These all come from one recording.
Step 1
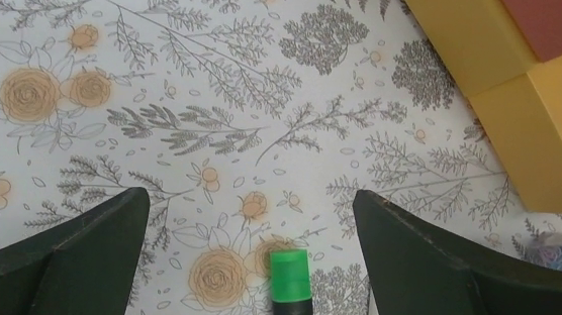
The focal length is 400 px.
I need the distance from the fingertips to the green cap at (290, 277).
13.5 cm

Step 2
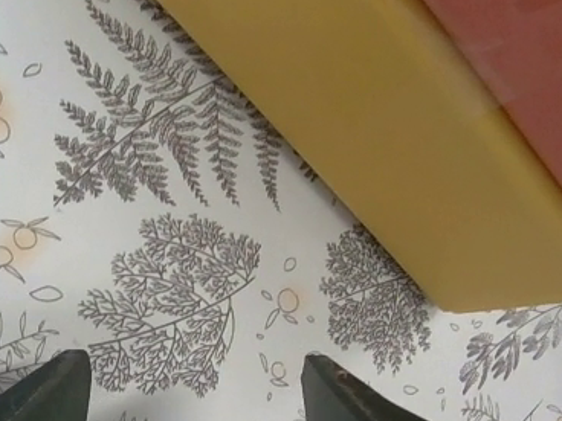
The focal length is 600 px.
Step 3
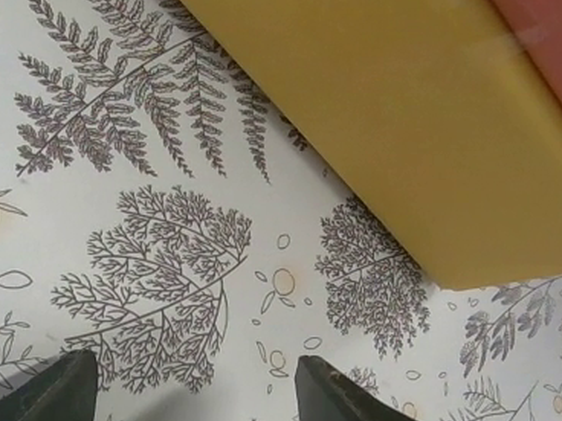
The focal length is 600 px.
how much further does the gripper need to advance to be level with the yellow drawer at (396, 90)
7.4 cm

